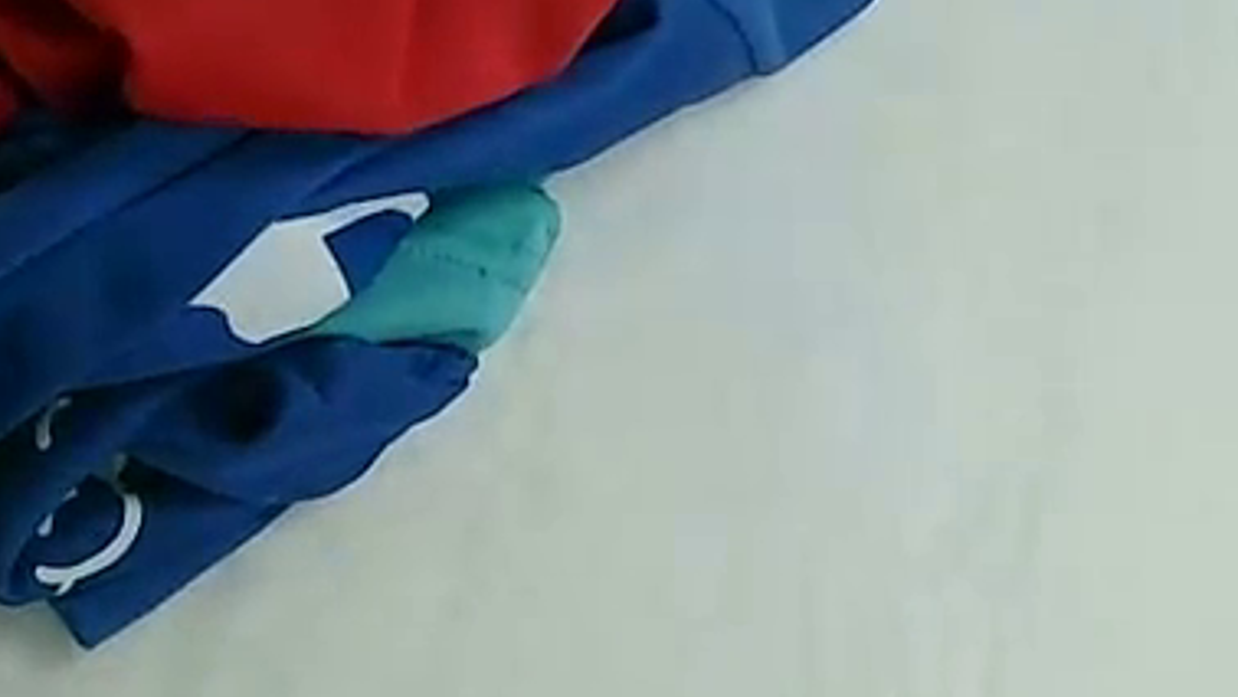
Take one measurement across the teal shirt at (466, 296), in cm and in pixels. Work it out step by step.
True size ≈ 2.5 cm
Edges: (403, 237), (503, 332)
Size in pixels = √((503 - 403)² + (332 - 237)²) = 138 px
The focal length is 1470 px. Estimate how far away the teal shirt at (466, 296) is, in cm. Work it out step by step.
Depth = focal length · true size / size in pixels = 1470 · 2.5 / 138 = 26.6 cm
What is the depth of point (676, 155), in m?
0.320
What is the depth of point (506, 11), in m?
0.232
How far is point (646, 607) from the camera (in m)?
0.291
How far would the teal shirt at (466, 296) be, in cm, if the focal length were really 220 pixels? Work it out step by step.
Depth = focal length · true size / size in pixels = 220 · 2.5 / 138 = 4.0 cm
